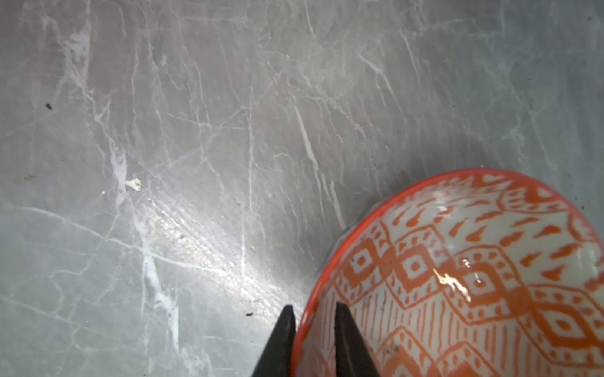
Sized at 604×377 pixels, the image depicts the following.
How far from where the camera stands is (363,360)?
0.068 meters

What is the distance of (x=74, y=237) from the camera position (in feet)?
0.454

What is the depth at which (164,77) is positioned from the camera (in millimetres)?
128

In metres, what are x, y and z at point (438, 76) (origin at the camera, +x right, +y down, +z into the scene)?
(0.072, -0.055, 0.125)

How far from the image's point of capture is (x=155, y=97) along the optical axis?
5.11 inches

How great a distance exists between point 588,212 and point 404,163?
0.350 ft

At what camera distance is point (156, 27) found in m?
0.126

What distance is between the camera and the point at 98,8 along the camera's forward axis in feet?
0.413

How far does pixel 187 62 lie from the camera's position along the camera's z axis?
0.127 metres

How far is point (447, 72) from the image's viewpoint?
4.90 inches

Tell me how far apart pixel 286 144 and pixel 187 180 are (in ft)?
0.179

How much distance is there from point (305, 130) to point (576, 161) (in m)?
0.148

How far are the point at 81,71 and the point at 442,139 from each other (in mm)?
188

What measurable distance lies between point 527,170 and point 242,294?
16.6 cm

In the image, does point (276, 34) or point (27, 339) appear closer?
point (276, 34)

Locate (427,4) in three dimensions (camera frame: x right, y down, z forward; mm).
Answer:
(65, -89, 121)

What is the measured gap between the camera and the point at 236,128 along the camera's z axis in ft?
0.427

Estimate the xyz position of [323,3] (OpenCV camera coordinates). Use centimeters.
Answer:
(1.1, -8.9, 12.3)

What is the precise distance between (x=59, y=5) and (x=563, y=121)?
0.266 meters
